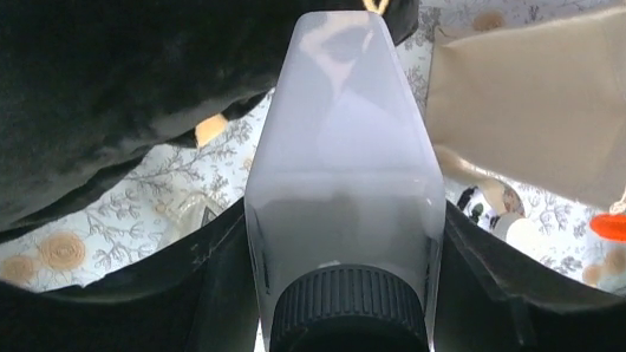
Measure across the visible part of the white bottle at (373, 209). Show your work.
Real span ≈ 4.6 cm
Edge pixels: (245, 213), (445, 208)
Span in pixels = √((445 − 245)² + (213 − 208)²) = 200 px
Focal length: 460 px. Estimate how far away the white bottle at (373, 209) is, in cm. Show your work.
Distance = focal length × real span ÷ span in pixels = 460 × 4.6 ÷ 200 = 10.6 cm
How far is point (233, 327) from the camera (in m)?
0.092
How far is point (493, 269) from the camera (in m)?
0.080
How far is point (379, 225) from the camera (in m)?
0.103
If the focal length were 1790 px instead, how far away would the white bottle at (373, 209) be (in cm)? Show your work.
Distance = focal length × real span ÷ span in pixels = 1790 × 4.6 ÷ 200 = 41.2 cm
